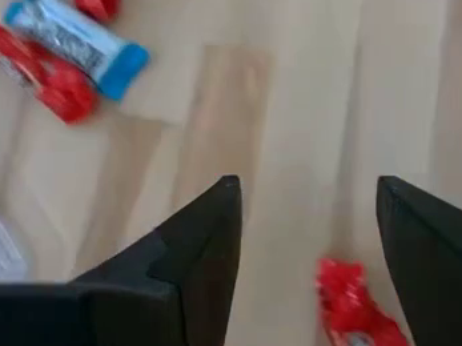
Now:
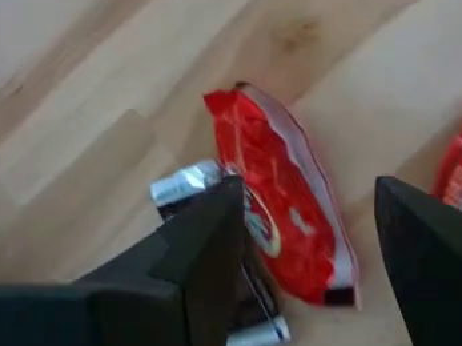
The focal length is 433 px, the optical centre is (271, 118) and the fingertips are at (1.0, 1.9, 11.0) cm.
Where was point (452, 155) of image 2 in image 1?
[325, 323]
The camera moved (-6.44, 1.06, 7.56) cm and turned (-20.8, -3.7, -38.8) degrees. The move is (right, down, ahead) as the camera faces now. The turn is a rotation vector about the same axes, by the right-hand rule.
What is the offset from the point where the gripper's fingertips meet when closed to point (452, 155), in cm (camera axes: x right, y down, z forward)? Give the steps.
Same point in image 1: (325, 323)
Lens distortion: small
Without the rotation = (325, 323) rotated by (20.8, 3.7, 38.8) degrees = (266, 161)
Parallax in x = 266 - 452 = -186 px
Pixels from centre = 266 - 271 = -5 px
Depth = (focal length * move right - pixels from centre * move ahead) / parallax = (433 * (-6.44) - (-5) * 7.56) / (-186) = (-2788.52 - (-37.8)) / (-186) = -2750.72 / (-186) = 14.8 cm
Right of the camera = (x - centre x) * depth / focal length = (452 - 271) * 14.8 / 433 = 6.2 cm
Down from the camera = (y - centre y) * depth / focal length = (155 - 118) * 14.8 / 433 = 1.3 cm
Offset = (right, down, depth) - fingertips = (6.2, 1.3, 14.8) - (1.0, 1.9, 11.0) = (5.2, -0.6, 3.8) cm
Between the fingers? no
